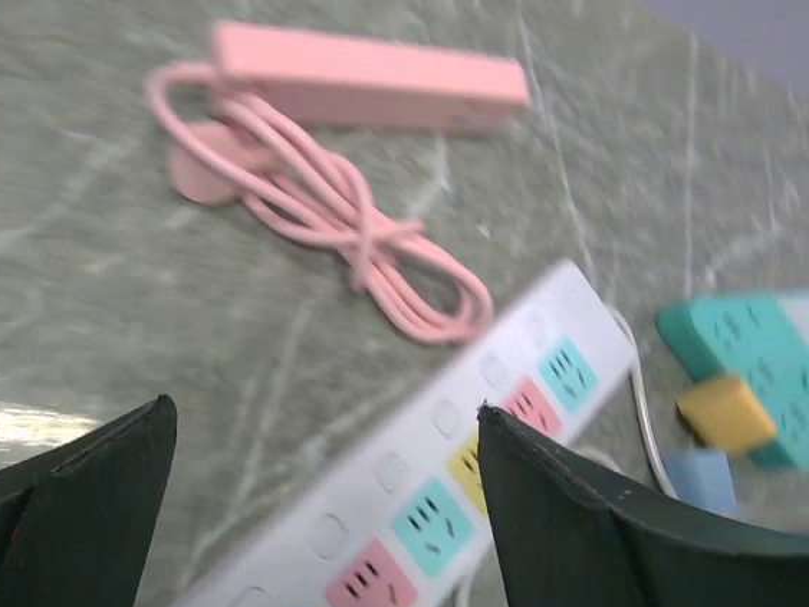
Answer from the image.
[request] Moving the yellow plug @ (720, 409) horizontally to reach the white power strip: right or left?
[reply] Left.
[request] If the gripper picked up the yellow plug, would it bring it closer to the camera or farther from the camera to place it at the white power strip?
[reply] Closer.
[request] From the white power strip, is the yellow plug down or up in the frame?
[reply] Up.
